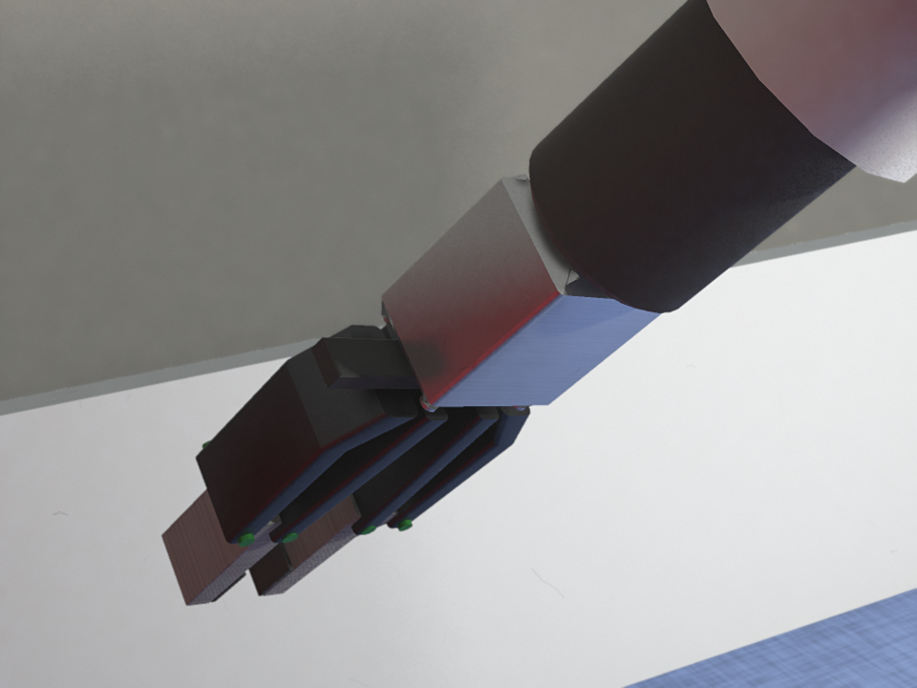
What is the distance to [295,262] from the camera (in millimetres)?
2568

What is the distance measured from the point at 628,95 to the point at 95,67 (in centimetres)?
216.7

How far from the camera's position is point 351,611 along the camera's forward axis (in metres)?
0.814

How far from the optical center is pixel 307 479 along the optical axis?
0.378 meters

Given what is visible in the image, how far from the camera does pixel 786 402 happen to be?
3.031 feet

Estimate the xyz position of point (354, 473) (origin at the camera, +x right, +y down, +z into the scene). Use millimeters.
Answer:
(-27, 34, 389)

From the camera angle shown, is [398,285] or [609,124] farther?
[398,285]

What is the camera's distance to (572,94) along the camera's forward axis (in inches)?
104.11

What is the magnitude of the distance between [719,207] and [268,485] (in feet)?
0.456

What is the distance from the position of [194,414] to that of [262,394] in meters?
0.365

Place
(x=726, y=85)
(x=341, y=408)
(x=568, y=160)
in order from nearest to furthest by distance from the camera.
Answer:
1. (x=726, y=85)
2. (x=568, y=160)
3. (x=341, y=408)

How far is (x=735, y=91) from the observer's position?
11.93 inches

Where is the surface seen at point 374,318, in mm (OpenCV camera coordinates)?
(-148, -45, 2646)

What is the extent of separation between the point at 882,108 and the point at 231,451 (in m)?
0.191

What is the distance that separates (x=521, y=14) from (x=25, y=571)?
6.544 feet

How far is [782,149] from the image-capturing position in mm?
306

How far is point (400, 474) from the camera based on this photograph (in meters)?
0.413

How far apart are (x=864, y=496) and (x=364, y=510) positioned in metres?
0.629

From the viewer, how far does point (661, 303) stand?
34.0cm

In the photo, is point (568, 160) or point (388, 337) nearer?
point (568, 160)

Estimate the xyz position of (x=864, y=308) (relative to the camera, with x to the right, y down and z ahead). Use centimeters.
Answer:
(25.4, -2.2, 93.4)

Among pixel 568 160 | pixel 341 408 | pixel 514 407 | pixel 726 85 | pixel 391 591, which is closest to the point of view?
pixel 726 85
